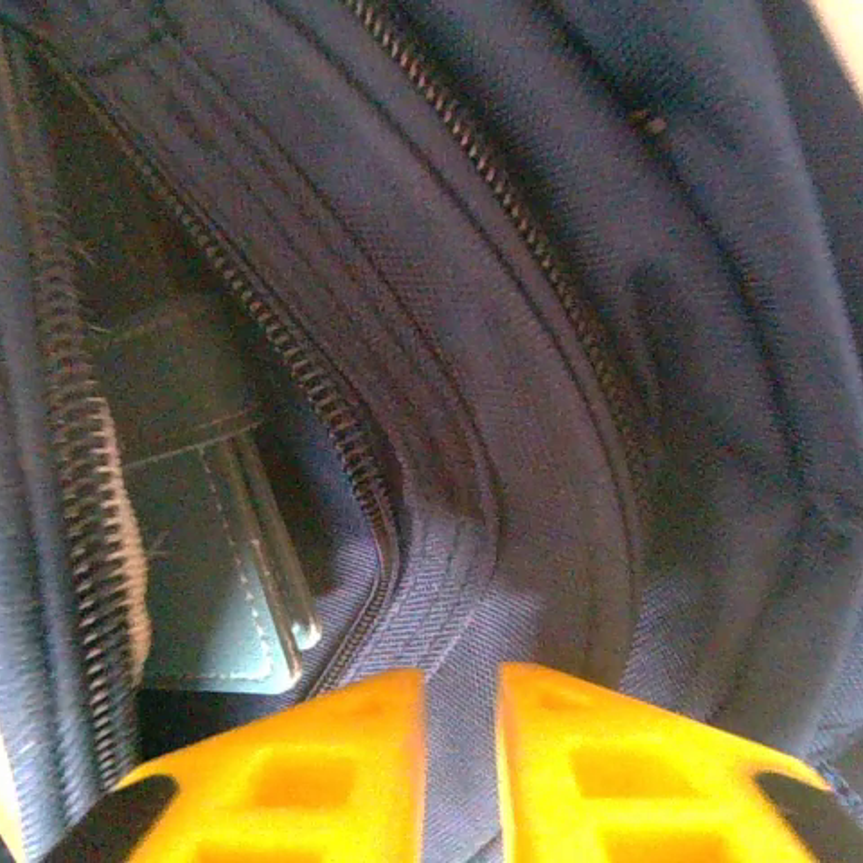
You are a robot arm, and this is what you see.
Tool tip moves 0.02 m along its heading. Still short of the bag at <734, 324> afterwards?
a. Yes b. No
a. Yes

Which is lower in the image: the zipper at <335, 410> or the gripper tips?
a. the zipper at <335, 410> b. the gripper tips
b. the gripper tips

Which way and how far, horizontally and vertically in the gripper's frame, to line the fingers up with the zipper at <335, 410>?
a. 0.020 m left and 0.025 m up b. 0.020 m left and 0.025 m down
a. 0.020 m left and 0.025 m up

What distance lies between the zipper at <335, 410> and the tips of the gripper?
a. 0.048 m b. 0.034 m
a. 0.048 m

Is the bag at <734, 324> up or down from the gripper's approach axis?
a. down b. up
b. up

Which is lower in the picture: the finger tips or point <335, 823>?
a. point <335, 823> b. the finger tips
a. point <335, 823>

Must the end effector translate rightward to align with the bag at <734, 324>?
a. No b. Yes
b. Yes

